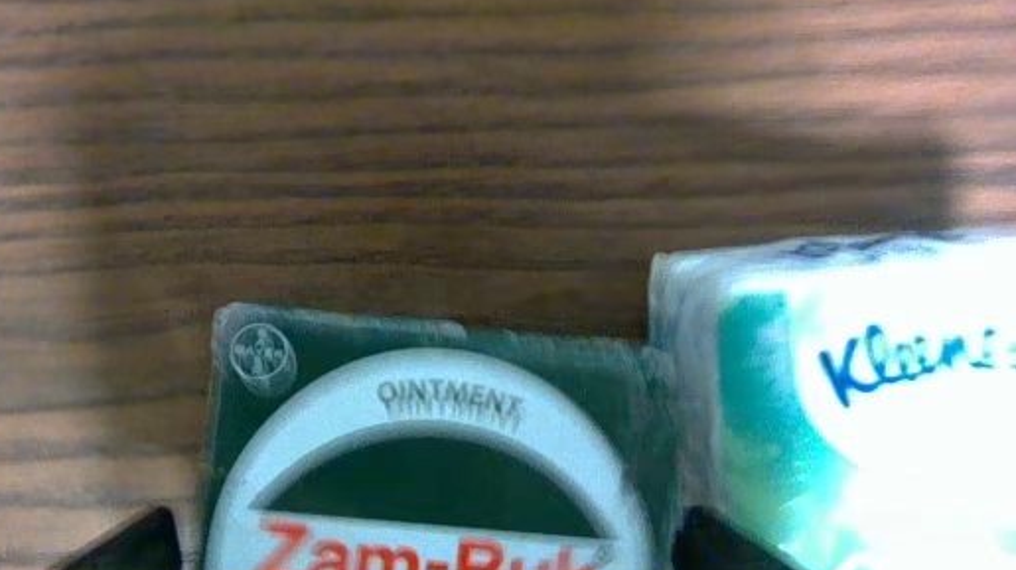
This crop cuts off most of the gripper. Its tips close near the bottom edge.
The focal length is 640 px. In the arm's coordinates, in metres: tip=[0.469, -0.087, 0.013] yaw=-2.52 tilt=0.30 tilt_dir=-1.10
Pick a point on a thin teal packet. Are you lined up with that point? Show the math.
Thin teal packet: pixel (853, 344)
Spot straight below the gripper: (413, 545)
Error right in the image ~ 0.052 m
Error up in the image ~ 0.034 m
Image right, in the arm's axes = (cos(yaw), sin(yaw)) = (cos(-2.52), sin(-2.52)) = (-0.813, -0.582)
Image up, in the arm's axes = (-sin(yaw), cos(yaw)) = (0.582, -0.813)
Move = error right * image right + error up * image up = 0.052 * (-0.813, -0.582) + 0.034 * (0.582, -0.813) = (-0.022, -0.058) m
Goal = tip + move = (0.469, -0.087) + (-0.022, -0.058) = (0.447, -0.145) m
Distance to move = sqrt((-0.022)**2 + (-0.058)**2) = 0.062 m
Lined up (within 0.02 m)? 0.062 >= 0.02, so no
